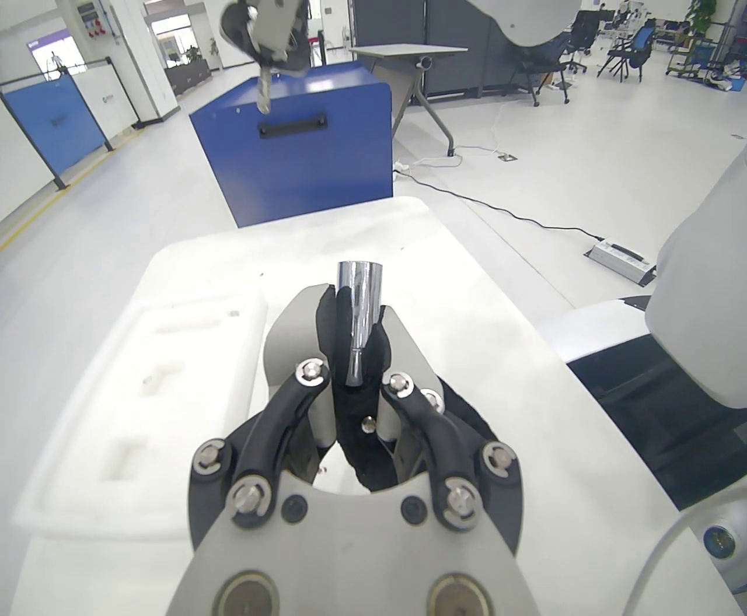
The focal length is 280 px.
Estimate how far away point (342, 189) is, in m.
0.65
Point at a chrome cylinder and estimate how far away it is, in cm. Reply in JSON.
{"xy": [361, 294], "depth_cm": 11.2}
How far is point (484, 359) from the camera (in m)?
0.33
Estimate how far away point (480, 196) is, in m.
1.86
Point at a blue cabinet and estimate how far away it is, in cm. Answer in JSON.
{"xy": [303, 146], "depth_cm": 58.5}
